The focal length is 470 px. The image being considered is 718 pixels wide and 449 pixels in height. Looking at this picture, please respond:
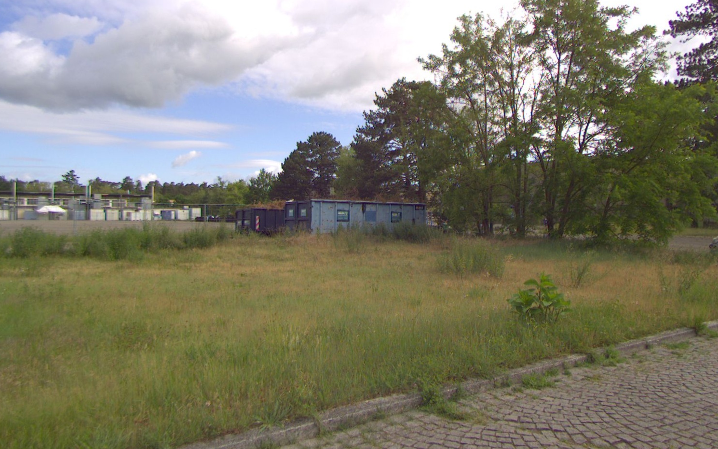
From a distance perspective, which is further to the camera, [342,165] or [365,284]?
[342,165]

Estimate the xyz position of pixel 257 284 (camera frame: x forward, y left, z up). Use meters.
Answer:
(9.53, 2.03, -1.15)

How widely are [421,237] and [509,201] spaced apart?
12.2ft

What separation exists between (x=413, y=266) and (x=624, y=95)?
10.6m

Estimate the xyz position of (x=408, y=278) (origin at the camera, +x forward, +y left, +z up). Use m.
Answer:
(10.24, -1.05, -1.10)

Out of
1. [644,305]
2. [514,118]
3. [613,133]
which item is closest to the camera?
[644,305]

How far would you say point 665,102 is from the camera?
14.0m

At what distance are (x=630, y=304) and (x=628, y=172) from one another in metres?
13.2

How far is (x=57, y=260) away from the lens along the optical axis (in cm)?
1243

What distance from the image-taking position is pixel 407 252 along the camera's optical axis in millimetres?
15474

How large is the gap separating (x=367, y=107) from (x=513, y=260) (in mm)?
50211

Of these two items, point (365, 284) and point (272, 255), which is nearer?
point (365, 284)

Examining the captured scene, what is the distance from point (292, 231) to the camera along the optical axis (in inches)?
712

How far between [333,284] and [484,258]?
3.80 m

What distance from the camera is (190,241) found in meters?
15.6

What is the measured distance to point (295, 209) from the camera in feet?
68.0

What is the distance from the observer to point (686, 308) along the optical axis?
6997mm

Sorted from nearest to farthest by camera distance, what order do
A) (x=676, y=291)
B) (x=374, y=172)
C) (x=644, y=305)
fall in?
(x=644, y=305), (x=676, y=291), (x=374, y=172)

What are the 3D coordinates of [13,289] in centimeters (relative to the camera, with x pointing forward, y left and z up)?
(745, 545, -99)

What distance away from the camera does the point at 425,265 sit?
1197cm

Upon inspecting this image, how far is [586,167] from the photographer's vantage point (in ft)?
50.6

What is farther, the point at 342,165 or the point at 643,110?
the point at 342,165

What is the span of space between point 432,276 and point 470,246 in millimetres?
2161
